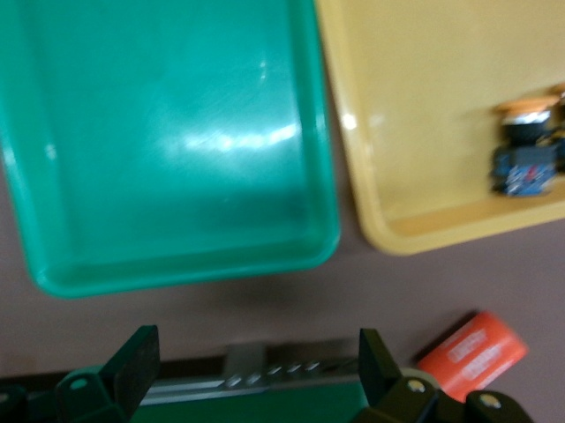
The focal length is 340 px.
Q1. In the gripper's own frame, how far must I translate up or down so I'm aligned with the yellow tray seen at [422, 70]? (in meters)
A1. up 0.165 meters

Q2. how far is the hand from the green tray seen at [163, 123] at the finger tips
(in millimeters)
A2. 202 millimeters

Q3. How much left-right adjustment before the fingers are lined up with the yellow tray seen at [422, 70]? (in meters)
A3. right 0.129 meters

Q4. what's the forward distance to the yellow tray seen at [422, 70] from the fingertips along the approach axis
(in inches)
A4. 5.6 inches

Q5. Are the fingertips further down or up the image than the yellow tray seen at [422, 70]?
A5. down

